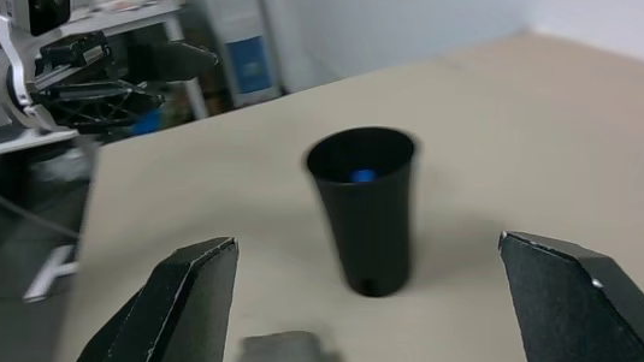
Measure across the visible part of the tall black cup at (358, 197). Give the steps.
Real span ~ 12.3 cm
Edges: (354, 290), (362, 128)
Span in pixels = sqrt((362 - 354)**2 + (290 - 128)**2) = 162 px
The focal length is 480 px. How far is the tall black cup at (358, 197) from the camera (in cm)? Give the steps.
Distance = focal length * real span / span in pixels = 480 * 12.3 / 162 = 36.4 cm
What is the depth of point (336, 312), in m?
0.36
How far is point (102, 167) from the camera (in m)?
0.68
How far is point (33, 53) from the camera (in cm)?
33.6
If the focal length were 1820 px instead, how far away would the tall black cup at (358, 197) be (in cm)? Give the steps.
Distance = focal length * real span / span in pixels = 1820 * 12.3 / 162 = 138.2 cm
